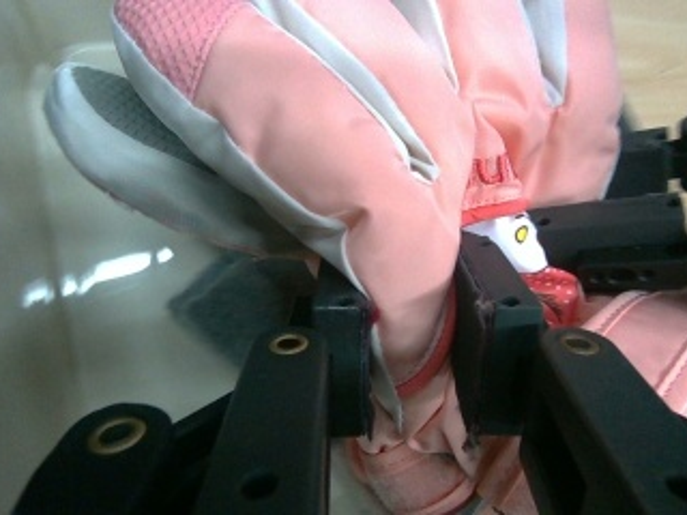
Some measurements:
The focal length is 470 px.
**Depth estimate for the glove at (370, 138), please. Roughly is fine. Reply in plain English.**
About 8cm from the camera.

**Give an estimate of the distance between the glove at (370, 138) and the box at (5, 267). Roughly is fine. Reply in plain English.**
It comes to 14cm.

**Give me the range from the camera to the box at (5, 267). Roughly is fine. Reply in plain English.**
Close to 15cm.

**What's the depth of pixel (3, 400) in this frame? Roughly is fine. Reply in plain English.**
Around 14cm.

